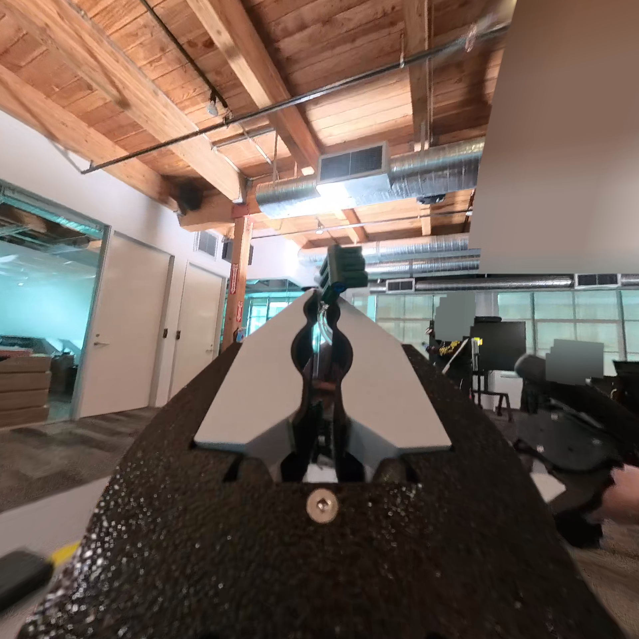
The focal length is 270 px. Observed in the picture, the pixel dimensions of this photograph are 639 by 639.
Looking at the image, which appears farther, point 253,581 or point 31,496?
point 31,496

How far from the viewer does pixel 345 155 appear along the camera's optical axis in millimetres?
2554

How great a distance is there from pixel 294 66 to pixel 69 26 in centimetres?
170.5

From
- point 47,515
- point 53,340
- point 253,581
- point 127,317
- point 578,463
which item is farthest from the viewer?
point 127,317

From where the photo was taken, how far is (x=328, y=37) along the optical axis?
7.001ft

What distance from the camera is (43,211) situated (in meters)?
2.970

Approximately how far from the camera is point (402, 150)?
320.5cm

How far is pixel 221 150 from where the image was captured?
3.423 m

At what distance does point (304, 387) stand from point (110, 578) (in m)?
0.050

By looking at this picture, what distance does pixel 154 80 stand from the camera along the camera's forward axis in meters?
2.583

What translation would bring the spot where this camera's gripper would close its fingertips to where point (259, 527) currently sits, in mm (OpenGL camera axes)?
(-11, -51, 105)

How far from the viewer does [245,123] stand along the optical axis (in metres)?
3.015

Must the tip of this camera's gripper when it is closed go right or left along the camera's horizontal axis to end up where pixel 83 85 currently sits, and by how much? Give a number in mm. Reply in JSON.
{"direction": "left", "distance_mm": 2365}

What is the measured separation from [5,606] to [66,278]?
4.035m

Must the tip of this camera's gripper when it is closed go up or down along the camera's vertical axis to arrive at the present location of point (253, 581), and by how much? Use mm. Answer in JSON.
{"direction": "down", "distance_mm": 55}

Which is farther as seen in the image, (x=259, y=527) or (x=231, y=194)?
(x=231, y=194)

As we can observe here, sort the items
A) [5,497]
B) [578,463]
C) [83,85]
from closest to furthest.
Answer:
1. [578,463]
2. [5,497]
3. [83,85]

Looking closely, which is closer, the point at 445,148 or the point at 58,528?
the point at 58,528

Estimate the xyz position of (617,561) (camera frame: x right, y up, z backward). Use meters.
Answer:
(1.546, -1.254, -1.389)

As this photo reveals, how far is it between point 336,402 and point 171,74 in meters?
3.647

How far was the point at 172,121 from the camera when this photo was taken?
2.837m

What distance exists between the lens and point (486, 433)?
6.7 centimetres

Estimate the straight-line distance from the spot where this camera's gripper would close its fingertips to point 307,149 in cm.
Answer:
338.9

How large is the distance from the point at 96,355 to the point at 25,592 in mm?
4062

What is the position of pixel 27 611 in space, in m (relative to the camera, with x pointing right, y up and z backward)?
(-0.277, -0.277, -0.254)

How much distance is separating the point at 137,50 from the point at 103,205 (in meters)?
1.827

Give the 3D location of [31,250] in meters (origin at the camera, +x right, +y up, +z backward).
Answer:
(-3.097, 0.739, -2.882)
